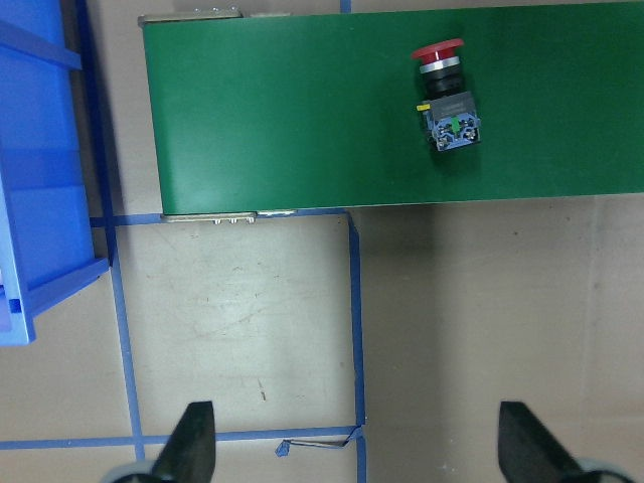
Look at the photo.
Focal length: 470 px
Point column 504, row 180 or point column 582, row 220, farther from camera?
It's point column 582, row 220.

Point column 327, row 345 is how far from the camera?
485 mm from the camera.

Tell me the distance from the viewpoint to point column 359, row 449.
It's roughly 506 mm from the lens.

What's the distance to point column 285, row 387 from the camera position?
It's 493 mm away.

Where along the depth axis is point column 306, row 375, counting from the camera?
490 mm.

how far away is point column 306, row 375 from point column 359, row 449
Estimated: 103 mm.

